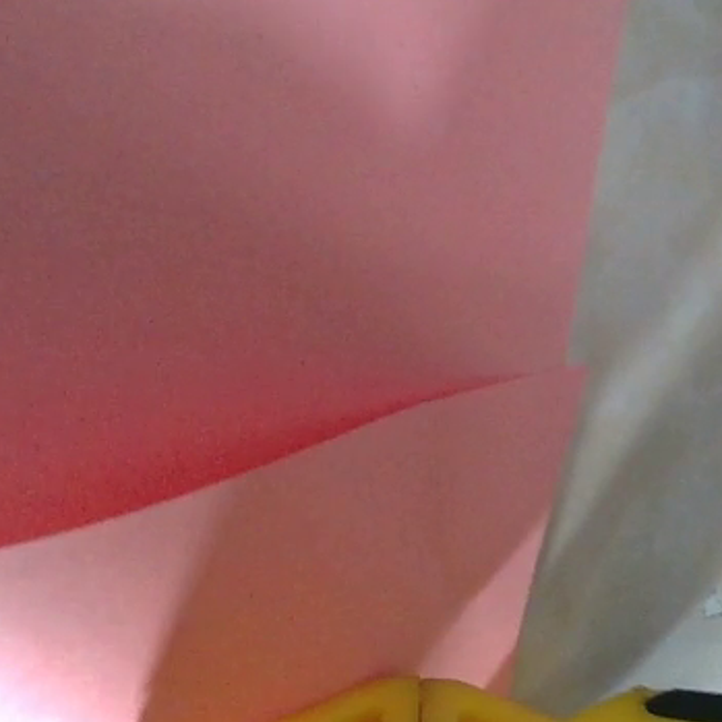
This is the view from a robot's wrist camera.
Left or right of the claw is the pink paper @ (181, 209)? left
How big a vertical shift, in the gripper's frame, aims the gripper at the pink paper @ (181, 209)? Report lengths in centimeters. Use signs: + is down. -5.8
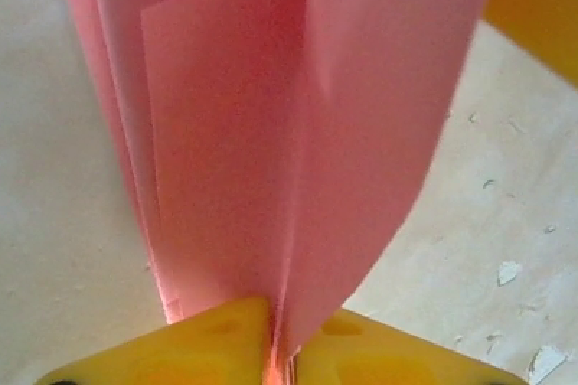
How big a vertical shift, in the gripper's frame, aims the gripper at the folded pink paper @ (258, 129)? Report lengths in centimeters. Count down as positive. -3.3
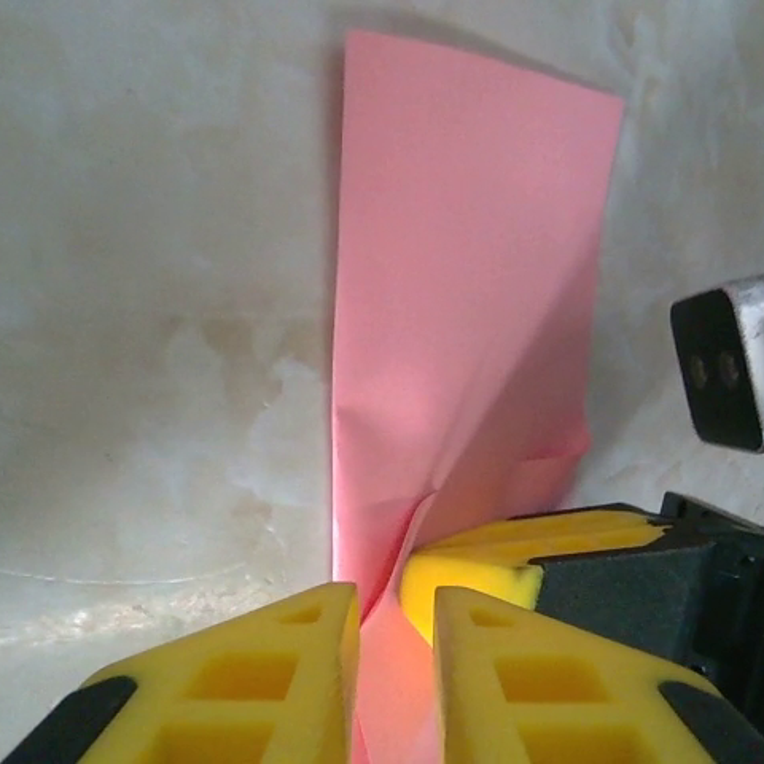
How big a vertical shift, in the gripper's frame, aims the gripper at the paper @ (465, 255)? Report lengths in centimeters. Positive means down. -3.4
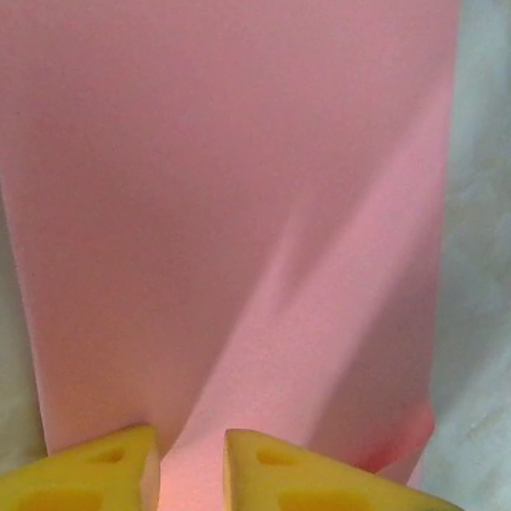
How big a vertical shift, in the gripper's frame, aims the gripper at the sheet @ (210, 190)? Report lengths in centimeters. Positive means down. -4.2
